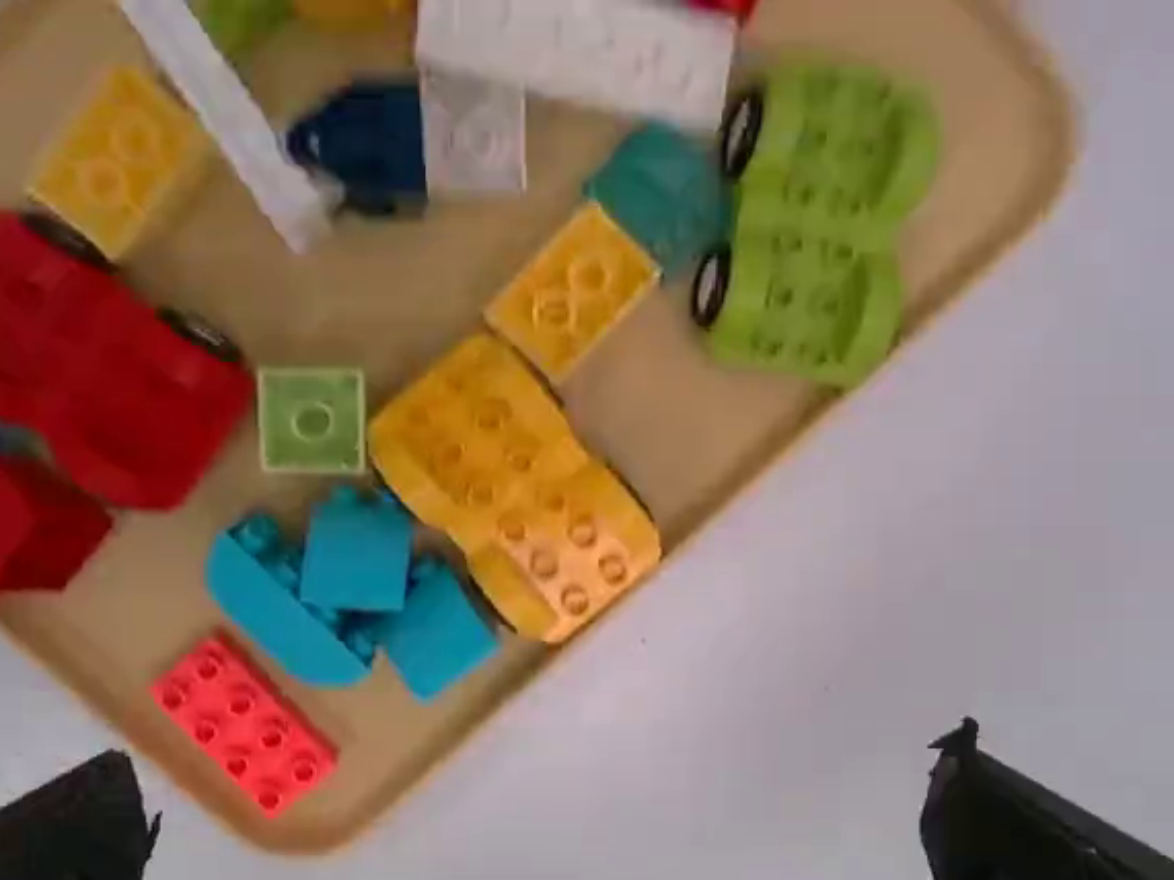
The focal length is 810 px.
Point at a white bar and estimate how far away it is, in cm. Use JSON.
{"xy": [576, 54], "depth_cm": 23.8}
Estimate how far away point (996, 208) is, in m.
0.274
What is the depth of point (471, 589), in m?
0.276
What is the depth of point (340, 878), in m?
0.305
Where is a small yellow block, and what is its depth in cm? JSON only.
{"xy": [572, 288], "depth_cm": 24.8}
